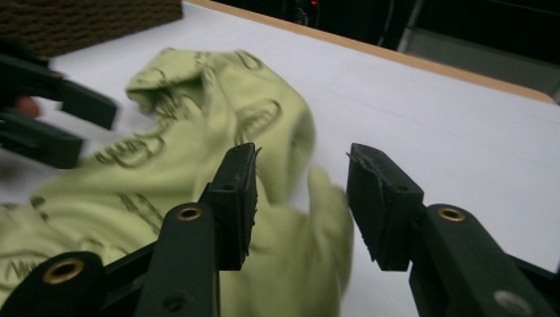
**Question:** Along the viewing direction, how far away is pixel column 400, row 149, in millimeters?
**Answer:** approximately 282 millimeters

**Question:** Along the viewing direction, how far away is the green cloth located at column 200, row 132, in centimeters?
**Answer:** approximately 21.4 centimeters

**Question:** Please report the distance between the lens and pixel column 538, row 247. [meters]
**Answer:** approximately 0.208 meters

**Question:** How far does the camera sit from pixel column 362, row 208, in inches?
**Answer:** approximately 3.6 inches

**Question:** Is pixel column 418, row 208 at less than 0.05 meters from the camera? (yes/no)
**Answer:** no

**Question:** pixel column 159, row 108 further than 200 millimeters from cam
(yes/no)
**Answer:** yes

